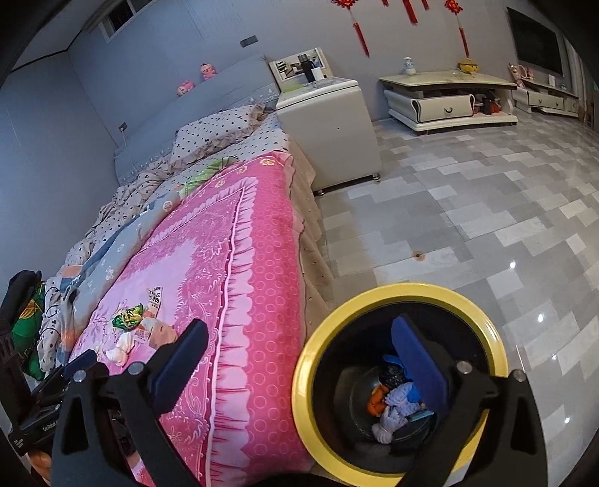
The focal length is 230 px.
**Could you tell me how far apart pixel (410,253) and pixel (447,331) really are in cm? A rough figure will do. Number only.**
65

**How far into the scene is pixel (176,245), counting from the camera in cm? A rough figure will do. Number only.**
57

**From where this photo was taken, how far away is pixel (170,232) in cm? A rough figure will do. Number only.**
67

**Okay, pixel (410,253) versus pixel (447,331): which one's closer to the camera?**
pixel (447,331)

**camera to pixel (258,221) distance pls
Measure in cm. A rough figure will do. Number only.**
45

